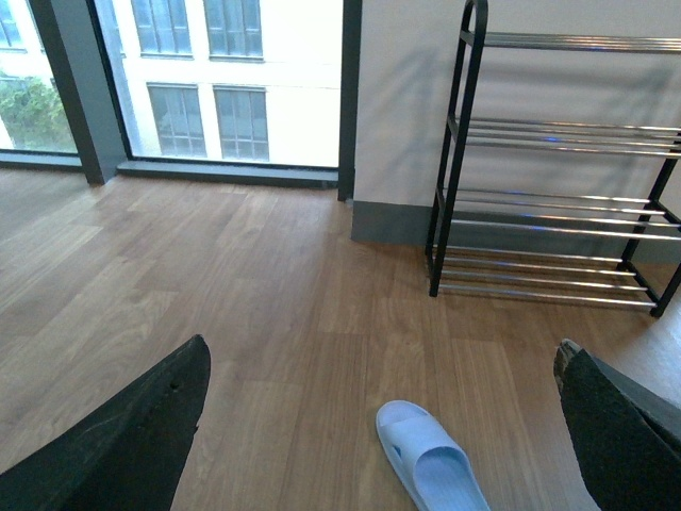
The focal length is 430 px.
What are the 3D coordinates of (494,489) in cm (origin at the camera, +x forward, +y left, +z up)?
(56.7, -20.8, -30.7)

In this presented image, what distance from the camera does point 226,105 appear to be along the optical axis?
160.5 centimetres

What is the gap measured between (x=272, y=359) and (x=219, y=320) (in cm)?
15.8

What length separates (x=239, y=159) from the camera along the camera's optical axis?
1.708 meters

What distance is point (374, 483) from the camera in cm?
57.6

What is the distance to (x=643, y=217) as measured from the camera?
1.023m

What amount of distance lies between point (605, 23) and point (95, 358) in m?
1.114

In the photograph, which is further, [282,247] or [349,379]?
[282,247]

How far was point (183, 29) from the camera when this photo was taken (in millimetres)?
1485

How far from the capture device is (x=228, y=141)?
167.5cm

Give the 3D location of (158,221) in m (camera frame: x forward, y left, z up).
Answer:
(1.228, 0.527, 0.114)

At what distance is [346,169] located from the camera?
4.366 feet

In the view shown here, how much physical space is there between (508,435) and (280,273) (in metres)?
0.580

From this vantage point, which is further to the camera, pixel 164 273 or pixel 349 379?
pixel 164 273

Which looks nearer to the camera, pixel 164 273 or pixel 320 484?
pixel 320 484

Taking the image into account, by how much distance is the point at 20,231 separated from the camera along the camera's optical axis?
3.841 feet

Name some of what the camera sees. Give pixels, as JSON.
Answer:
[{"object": "rack", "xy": [553, 203]}]

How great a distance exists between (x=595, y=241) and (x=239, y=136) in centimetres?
127.3
